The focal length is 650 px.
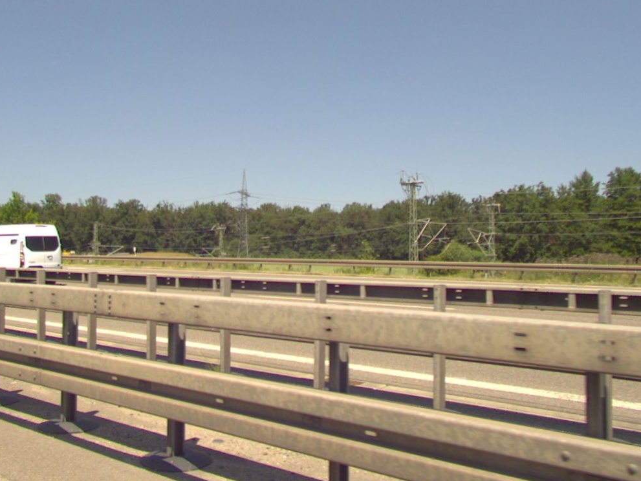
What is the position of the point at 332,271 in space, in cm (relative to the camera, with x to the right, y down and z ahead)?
(58, 150, 3259)

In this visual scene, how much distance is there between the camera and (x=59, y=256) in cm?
2125

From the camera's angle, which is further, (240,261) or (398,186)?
(398,186)

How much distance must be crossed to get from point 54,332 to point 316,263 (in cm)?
2147

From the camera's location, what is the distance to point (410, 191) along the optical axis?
193ft

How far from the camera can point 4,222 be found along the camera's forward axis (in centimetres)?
5859

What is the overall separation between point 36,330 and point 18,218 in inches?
2067

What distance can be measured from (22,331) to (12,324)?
138 centimetres

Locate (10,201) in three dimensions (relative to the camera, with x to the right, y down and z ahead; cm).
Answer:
(-2968, -360, 5904)

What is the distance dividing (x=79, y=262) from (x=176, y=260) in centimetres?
1689

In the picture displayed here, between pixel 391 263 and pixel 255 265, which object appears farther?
pixel 255 265

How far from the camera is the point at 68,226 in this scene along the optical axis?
853 inches

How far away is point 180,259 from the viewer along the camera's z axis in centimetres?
3841

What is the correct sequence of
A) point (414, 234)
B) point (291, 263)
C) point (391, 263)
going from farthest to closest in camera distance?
point (414, 234) → point (291, 263) → point (391, 263)

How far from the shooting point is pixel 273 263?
3418 centimetres

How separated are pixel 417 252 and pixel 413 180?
20.3 feet

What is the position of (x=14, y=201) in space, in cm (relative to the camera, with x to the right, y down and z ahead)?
(-2963, -364, 5987)

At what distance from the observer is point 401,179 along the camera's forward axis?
194 feet

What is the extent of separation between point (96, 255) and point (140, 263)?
1839 centimetres

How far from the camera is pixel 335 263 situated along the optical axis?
3191 cm

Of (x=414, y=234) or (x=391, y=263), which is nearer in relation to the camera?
(x=391, y=263)

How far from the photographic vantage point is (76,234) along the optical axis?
71.6 ft

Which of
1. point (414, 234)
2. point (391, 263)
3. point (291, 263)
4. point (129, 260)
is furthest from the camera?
point (414, 234)
